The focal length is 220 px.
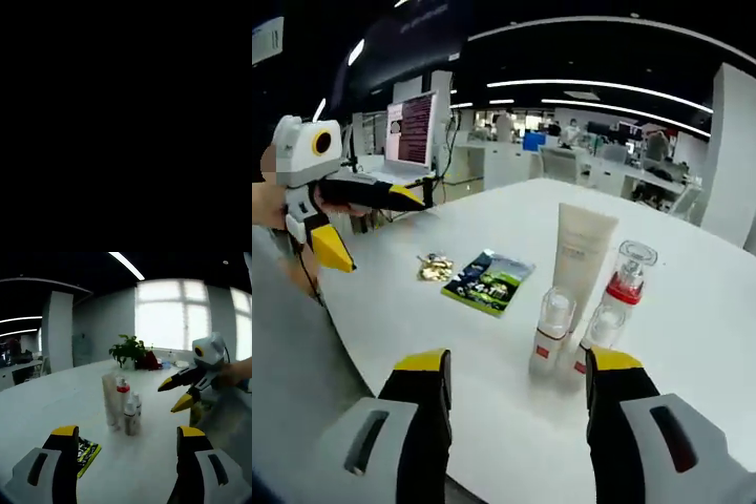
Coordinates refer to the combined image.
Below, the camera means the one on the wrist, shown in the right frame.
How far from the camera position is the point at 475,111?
502.0 cm

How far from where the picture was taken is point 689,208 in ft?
4.493

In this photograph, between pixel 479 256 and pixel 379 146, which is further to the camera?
pixel 379 146

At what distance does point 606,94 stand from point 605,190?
4.234 metres

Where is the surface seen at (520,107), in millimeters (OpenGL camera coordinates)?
(381, 3953, -5160)

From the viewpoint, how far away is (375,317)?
0.306 m

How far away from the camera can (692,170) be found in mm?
3933

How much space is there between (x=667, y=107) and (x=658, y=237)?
5.964m

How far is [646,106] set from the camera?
405.5cm

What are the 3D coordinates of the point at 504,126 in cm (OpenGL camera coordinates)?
(-2.5, 258.8, -407.7)

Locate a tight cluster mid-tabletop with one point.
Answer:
(732, 346)

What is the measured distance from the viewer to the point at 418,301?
0.349m

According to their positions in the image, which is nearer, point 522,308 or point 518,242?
point 522,308

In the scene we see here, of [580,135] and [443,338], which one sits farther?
[580,135]

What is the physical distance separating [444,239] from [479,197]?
0.344 metres

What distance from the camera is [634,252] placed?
18.2 centimetres

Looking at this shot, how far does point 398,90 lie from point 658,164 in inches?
209.31

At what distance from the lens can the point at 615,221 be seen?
7.42 inches
